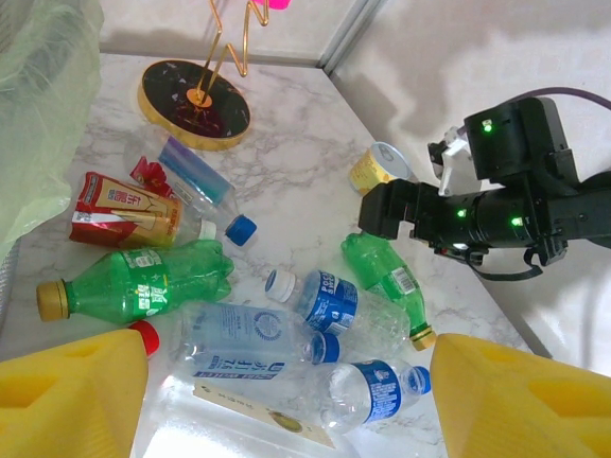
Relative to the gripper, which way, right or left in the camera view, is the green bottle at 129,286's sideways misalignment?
left
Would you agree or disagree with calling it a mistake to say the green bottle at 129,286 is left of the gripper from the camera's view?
disagree
